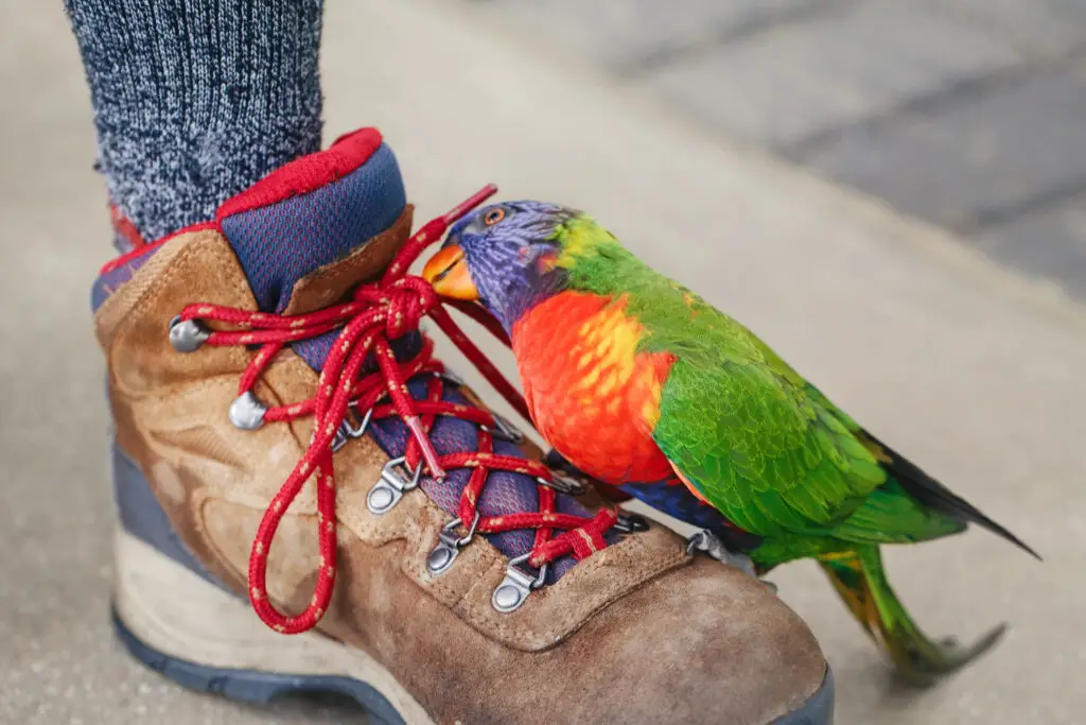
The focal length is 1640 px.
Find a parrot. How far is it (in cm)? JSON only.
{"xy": [700, 417], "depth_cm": 52.5}
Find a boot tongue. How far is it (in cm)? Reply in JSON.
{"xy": [342, 253], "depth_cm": 56.7}
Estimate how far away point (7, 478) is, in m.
0.735
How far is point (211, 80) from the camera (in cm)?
56.9
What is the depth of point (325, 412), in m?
0.559
